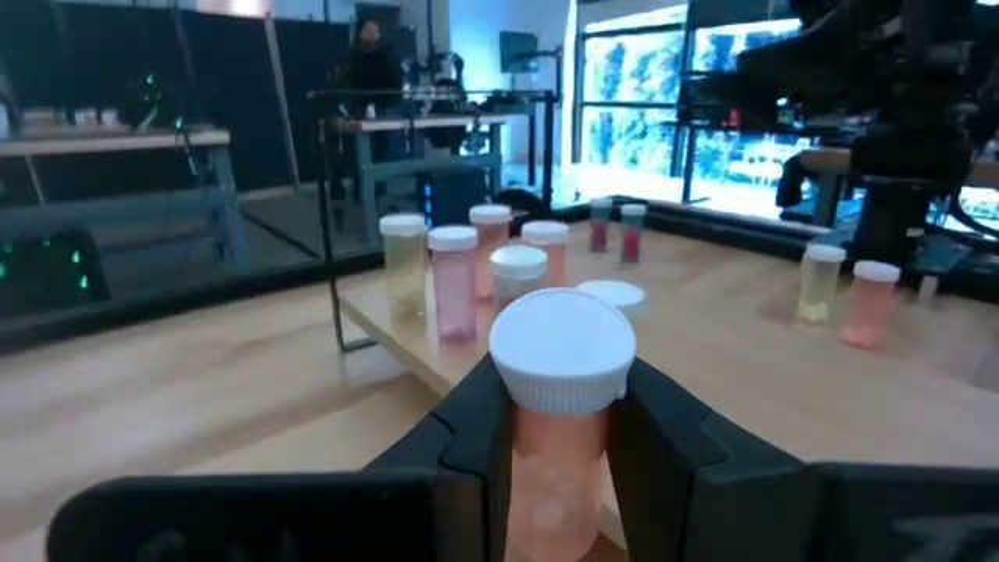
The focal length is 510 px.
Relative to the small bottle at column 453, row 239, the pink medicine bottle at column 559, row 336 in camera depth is closer.
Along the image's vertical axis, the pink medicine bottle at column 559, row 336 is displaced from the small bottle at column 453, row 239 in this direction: down.
